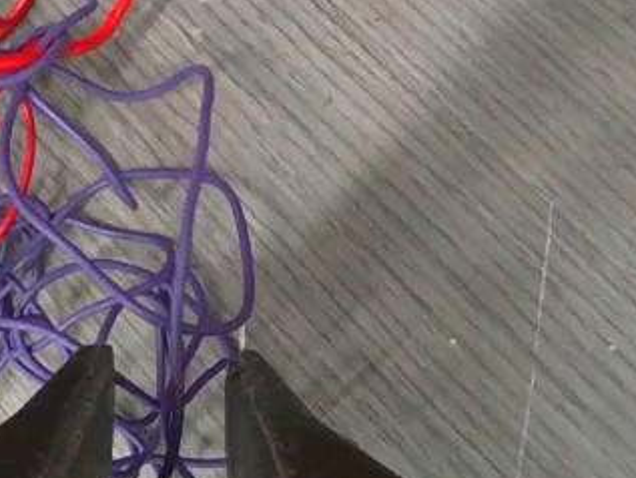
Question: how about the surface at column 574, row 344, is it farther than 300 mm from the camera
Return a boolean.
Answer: false

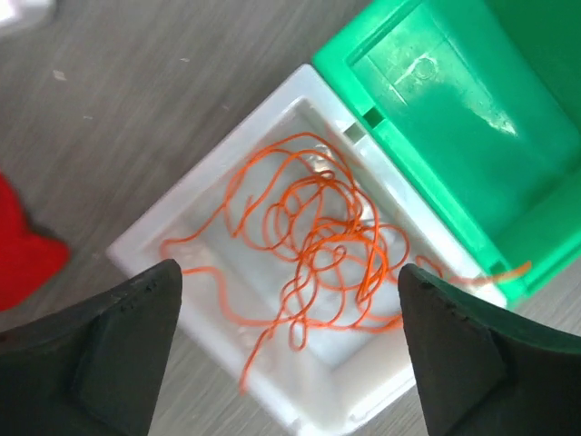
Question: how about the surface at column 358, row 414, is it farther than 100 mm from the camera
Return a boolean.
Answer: true

